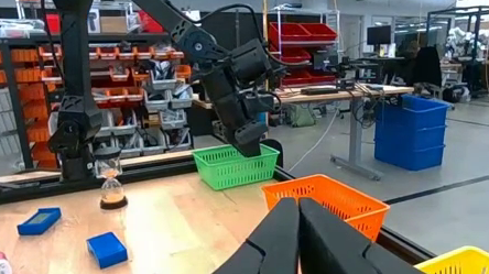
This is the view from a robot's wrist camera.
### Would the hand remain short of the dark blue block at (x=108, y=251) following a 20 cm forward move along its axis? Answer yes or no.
yes

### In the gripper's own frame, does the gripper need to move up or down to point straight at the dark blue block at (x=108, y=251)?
Move the gripper down.

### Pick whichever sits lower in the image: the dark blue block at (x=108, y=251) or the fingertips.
In the image, the dark blue block at (x=108, y=251) appears lower than the fingertips.

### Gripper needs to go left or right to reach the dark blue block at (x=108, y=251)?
Looks like left.

